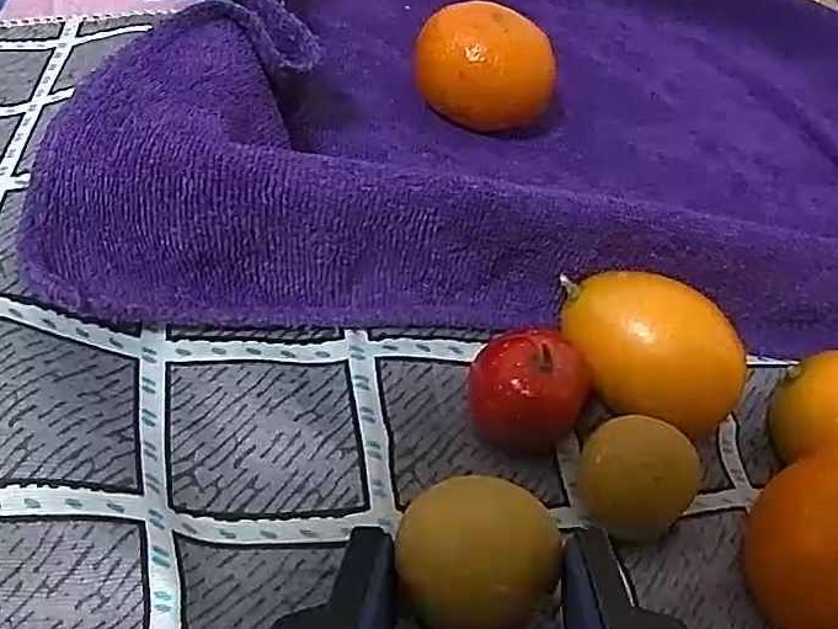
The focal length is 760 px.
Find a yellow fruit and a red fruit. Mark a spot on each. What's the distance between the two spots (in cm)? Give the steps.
Yellow fruit: at (657, 352), depth ≈ 14.8 cm
Red fruit: at (524, 388), depth ≈ 14.2 cm
Difference in the image plane ≈ 2.8 cm
Depth difference = 14.8 − 14.2 = 0.6 cm
Straight-line distance = √(difference in the image plane² + depth difference²) = √(2.8² + 0.6²) = 2.9 cm
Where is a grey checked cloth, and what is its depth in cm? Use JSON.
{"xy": [271, 414], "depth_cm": 13.9}
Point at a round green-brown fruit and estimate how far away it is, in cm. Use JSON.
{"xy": [479, 592], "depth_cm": 10.9}
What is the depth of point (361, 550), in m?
0.11
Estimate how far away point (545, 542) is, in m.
0.11
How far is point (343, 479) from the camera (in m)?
0.14
